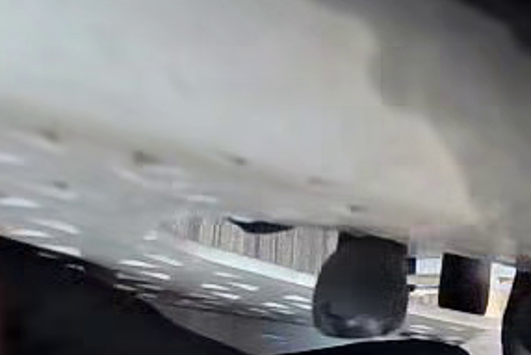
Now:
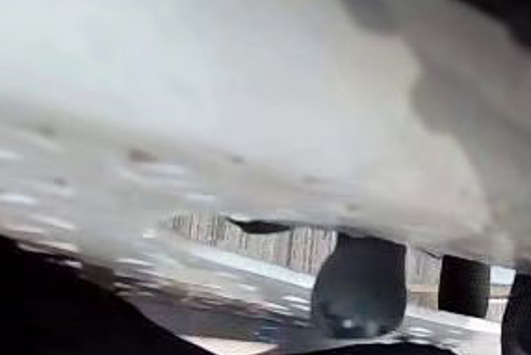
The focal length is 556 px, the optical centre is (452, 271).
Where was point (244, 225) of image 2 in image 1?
on the gripper
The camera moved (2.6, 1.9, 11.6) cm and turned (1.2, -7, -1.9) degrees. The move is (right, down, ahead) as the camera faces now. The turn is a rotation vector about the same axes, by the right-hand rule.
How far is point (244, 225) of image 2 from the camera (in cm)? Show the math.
Same point in image 1: it moves with the camera, so can't triangulate
Depth ≈ 9.2 cm
